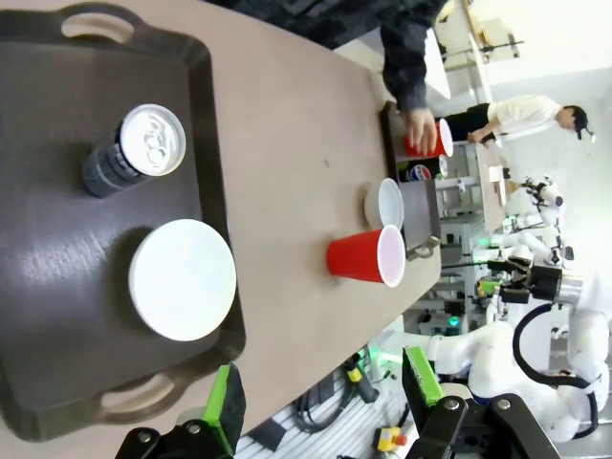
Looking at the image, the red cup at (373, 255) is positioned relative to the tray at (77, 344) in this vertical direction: up.
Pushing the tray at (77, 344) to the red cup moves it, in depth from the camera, farther
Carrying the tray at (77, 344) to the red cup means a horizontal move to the right in the frame.
